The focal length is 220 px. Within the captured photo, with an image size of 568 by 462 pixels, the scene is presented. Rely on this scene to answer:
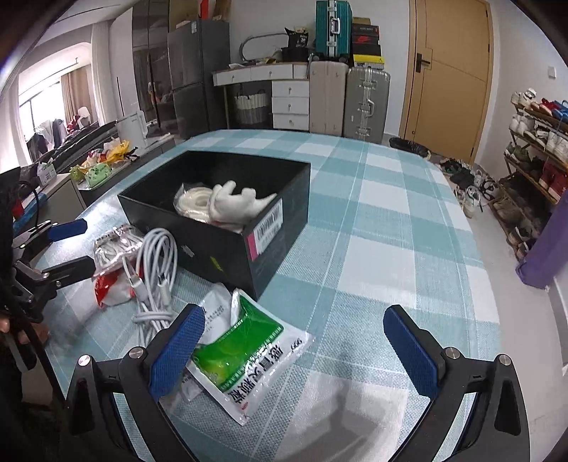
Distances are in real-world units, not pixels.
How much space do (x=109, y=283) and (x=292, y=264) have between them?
0.617 feet

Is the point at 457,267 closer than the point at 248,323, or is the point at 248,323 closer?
the point at 248,323

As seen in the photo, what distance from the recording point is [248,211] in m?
0.219

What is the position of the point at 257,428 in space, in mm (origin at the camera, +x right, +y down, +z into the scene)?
(-24, 118, 104)

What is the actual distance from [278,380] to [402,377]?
0.299 feet

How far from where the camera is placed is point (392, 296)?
0.590 feet

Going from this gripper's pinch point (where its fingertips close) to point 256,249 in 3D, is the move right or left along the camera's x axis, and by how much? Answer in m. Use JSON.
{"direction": "left", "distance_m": 0.027}

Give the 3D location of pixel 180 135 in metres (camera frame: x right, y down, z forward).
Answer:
(-1.374, -1.337, 2.127)

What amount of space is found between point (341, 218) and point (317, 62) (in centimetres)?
179.1

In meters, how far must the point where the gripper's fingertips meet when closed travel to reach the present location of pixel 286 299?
0.052

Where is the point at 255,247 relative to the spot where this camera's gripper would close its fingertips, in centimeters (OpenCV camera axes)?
(-2.8, -3.5, 1.6)

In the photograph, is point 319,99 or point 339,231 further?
point 319,99

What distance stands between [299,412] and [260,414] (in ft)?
0.087

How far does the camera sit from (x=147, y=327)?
0.413 ft

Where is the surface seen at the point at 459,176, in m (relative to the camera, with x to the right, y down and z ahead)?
(1.354, -0.574, 1.337)

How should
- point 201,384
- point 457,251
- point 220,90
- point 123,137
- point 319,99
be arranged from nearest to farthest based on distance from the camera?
point 201,384, point 457,251, point 123,137, point 319,99, point 220,90

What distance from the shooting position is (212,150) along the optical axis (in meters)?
0.453

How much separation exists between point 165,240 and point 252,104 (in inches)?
81.00

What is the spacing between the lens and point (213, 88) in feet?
5.596

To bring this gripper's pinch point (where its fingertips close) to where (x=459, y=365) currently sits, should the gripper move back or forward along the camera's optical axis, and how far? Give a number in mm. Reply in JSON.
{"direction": "back", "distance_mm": 76}

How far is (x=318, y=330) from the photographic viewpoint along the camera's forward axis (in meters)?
0.159

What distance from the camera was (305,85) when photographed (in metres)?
1.481

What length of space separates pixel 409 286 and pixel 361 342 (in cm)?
7.7

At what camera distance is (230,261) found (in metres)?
0.149

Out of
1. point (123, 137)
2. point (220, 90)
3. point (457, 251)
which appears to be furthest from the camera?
point (220, 90)

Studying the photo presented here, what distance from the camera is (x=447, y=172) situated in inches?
56.00

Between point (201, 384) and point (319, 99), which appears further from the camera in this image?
point (319, 99)
